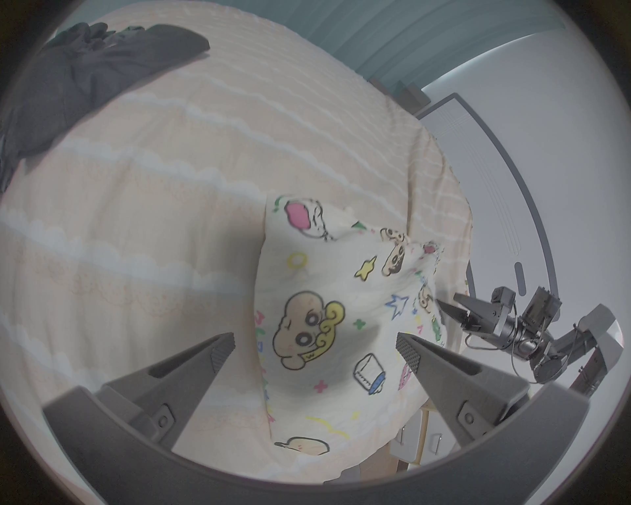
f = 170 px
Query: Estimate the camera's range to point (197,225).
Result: Point (197,225) lies at roughly 103 millimetres from the camera.
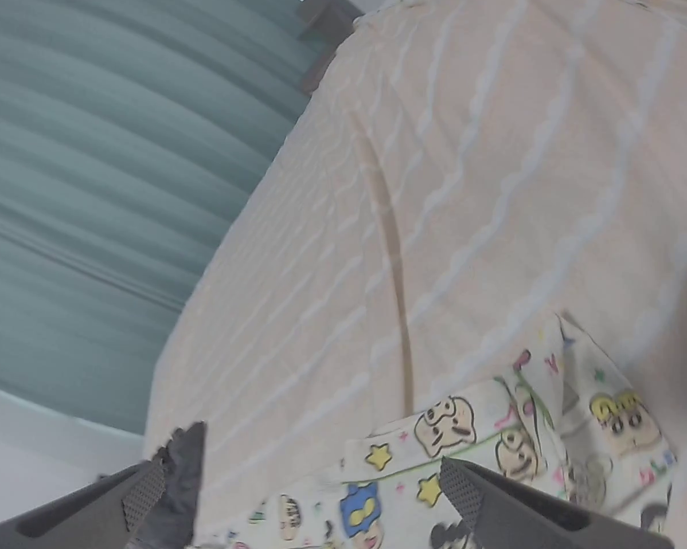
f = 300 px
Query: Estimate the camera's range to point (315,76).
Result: Point (315,76) lies at roughly 1226 millimetres from the camera.
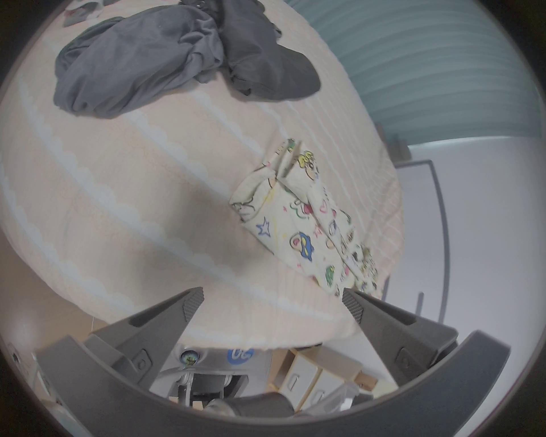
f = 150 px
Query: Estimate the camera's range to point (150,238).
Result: Point (150,238) lies at roughly 110 millimetres from the camera.
